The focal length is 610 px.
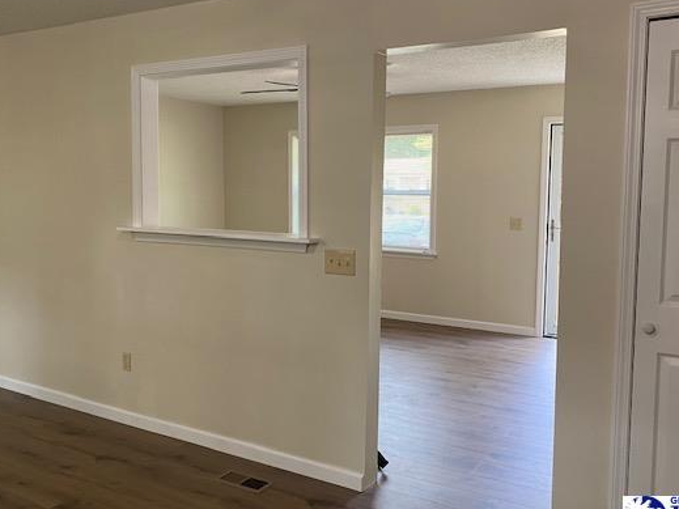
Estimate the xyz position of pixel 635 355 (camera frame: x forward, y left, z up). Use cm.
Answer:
(224, -111, -38)

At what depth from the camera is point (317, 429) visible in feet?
10.0

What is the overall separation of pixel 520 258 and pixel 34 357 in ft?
14.0

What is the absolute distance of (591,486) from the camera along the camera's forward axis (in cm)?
238

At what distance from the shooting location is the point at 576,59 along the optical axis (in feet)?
7.43

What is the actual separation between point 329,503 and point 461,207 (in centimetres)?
404

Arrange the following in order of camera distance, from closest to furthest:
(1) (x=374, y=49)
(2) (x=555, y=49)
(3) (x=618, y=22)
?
(3) (x=618, y=22)
(1) (x=374, y=49)
(2) (x=555, y=49)

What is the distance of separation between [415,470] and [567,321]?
48.6 inches

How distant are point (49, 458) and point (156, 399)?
613mm

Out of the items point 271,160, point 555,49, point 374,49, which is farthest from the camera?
point 271,160

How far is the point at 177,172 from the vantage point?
23.8ft

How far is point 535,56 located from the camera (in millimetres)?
4350

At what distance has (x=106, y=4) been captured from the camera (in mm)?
3319

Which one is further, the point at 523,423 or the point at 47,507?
the point at 523,423

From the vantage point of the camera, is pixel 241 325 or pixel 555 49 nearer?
pixel 241 325

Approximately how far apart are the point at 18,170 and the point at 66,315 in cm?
104

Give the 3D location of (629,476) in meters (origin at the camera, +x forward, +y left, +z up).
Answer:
(2.28, -1.10, -0.84)

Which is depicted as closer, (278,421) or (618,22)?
(618,22)

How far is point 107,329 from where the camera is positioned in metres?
3.83

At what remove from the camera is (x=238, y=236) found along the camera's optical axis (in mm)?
3200

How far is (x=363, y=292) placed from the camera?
286cm

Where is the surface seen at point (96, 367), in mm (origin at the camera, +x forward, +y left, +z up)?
(3912, 1525, -705)

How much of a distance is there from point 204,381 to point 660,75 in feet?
8.81
